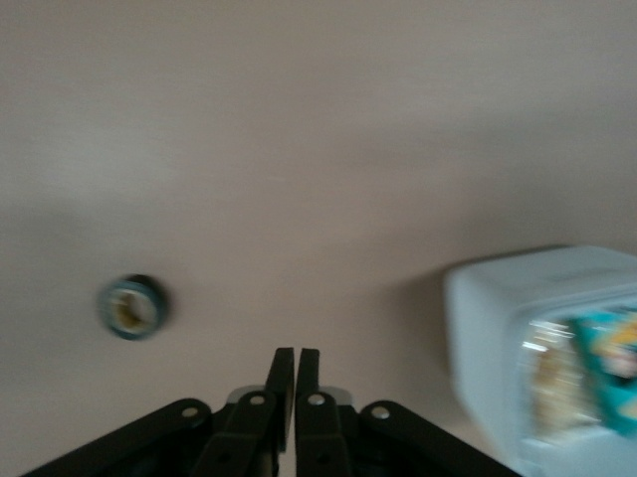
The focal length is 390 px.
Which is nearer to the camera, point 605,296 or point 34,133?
point 605,296

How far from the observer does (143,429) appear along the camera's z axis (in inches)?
4.01

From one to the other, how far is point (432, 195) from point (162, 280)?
0.245 m

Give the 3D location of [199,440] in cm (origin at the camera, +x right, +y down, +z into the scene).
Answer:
(-3.4, 5.6, 10.7)

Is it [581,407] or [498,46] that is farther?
[498,46]

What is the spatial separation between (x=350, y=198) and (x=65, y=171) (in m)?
0.233

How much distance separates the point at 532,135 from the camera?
0.329m

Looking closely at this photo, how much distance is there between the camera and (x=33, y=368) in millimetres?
343

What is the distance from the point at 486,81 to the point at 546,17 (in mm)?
68

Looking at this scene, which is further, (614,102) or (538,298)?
(614,102)

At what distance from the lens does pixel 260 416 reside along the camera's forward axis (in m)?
0.109

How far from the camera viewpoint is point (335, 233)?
335mm

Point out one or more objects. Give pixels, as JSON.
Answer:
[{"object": "ring", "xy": [132, 307]}]

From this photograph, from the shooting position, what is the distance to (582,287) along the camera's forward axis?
0.809 feet

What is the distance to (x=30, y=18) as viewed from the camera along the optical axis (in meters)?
0.281

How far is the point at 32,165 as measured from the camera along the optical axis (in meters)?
0.304

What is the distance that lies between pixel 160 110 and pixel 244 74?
0.236 ft

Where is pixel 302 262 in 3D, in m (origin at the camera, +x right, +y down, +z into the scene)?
(-0.017, 0.018, 0.339)
